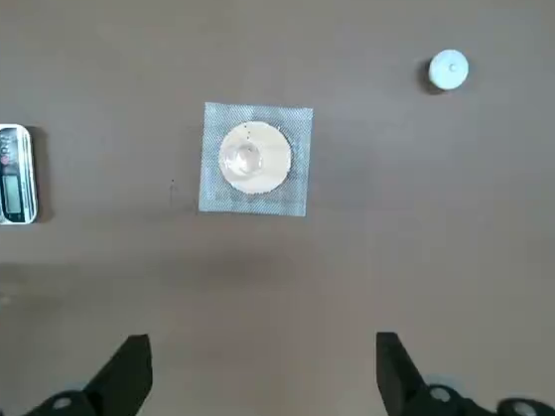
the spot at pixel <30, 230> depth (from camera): 60.9 cm
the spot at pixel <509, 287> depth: 56.9 cm
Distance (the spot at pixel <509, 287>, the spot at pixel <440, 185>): 19.0 cm
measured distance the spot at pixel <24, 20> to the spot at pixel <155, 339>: 51.9 cm
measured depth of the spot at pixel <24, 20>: 56.8 cm
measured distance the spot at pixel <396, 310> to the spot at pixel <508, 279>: 17.4 cm
